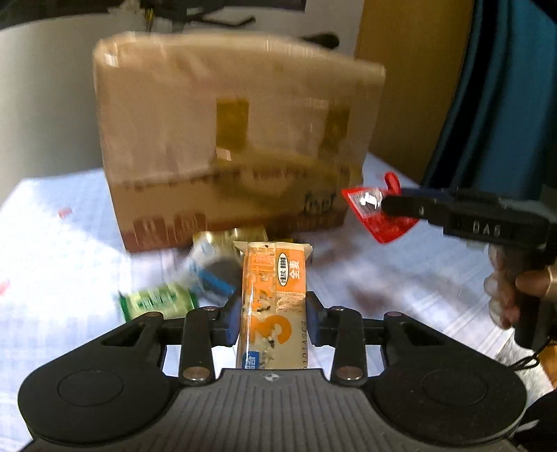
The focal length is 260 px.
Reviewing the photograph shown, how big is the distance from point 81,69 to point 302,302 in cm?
140.1

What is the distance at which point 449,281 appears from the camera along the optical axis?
11.69 inches

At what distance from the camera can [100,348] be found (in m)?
0.061

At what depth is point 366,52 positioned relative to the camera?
1.787 feet

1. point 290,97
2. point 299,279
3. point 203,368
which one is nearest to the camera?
point 203,368

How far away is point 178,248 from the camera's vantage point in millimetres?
290

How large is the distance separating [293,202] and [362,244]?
4.56 inches

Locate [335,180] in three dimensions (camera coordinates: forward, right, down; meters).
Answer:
(0.309, 0.078, -0.068)

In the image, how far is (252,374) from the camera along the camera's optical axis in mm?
60

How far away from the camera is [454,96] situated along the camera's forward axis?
54.2 cm

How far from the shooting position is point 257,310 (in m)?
0.133

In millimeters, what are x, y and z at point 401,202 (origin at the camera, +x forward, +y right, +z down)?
(199, 109, -27)

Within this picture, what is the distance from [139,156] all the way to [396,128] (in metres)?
0.696

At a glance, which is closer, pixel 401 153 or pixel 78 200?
pixel 78 200

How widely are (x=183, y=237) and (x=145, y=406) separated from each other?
0.833 feet

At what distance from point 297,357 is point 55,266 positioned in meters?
0.297

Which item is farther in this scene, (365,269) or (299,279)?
(365,269)

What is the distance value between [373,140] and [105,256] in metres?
0.725

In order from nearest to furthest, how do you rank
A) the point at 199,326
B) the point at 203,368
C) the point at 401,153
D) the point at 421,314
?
1. the point at 203,368
2. the point at 199,326
3. the point at 421,314
4. the point at 401,153

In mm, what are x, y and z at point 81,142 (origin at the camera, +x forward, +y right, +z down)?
(977, -956, -467)

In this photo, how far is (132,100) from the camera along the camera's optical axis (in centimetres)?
17.2

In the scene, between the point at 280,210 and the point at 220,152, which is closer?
the point at 220,152

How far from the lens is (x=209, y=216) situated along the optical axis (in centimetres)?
27.8
